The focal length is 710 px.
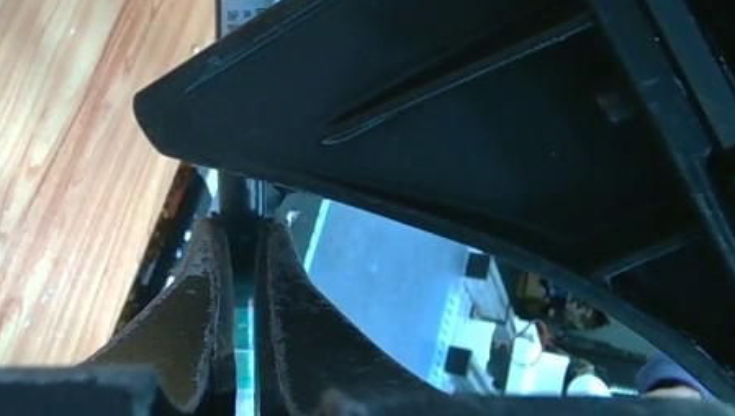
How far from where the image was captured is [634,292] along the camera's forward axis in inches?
4.76

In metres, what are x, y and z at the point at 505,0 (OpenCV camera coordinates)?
(0.020, -0.031, 0.107)

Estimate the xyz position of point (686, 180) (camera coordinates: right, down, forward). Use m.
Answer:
(0.043, -0.004, 0.106)

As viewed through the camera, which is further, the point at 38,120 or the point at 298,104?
the point at 38,120

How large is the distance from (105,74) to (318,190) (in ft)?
0.541

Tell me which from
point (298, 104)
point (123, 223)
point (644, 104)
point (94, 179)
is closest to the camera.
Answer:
point (644, 104)

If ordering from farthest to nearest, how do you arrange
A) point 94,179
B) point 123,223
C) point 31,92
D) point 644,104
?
point 123,223 → point 94,179 → point 31,92 → point 644,104

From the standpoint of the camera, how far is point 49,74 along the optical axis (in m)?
0.231

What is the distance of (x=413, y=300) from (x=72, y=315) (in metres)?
0.429

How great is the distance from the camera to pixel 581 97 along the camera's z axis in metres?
0.112

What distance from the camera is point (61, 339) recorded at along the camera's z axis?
25.5 centimetres

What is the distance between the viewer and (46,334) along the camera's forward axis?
247 millimetres

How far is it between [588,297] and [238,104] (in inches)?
2.60

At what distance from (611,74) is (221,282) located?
6.6cm

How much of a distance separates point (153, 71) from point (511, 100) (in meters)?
0.206

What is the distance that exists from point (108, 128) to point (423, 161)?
179 mm

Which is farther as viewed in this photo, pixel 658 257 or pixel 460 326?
pixel 460 326

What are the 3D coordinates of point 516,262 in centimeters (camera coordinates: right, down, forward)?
(2.4, 0.9, 12.4)

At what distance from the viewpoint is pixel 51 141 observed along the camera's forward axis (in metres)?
0.236

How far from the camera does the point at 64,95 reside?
23.8cm

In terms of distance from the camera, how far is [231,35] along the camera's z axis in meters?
0.117

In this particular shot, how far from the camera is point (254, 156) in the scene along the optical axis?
127 millimetres

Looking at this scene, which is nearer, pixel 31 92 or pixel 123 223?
pixel 31 92
